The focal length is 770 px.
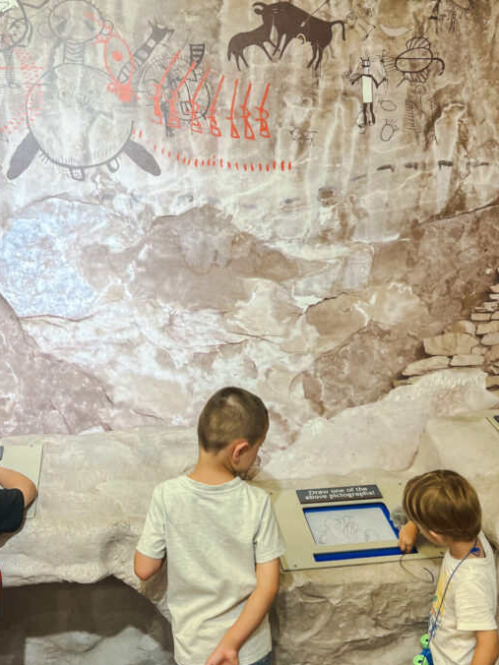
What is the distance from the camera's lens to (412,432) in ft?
12.5

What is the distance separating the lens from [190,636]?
7.33ft

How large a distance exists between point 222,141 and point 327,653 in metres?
2.14

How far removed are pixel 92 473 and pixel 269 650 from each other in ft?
3.54

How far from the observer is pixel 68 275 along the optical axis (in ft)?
11.2

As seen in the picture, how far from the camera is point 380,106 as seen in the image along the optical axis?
3600 mm

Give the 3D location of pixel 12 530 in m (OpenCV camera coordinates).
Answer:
(-0.77, 0.64, 2.52)

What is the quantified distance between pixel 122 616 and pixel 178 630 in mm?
1044

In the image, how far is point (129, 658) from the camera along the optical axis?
3231 mm

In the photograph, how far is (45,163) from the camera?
3.30m

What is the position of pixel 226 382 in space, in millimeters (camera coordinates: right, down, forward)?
(-107, 232, 3641)

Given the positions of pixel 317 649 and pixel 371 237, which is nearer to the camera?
pixel 317 649

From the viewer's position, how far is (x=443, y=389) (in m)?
3.90

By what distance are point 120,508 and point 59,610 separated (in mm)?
666

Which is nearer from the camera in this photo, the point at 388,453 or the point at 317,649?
the point at 317,649

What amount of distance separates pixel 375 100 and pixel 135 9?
1.17 metres

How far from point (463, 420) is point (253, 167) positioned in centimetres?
146

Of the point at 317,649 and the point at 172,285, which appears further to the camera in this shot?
the point at 172,285

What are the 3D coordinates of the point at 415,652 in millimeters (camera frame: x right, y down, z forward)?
(583, 1125, 2782)

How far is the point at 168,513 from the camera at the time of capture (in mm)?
2215

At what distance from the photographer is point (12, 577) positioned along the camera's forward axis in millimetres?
2618
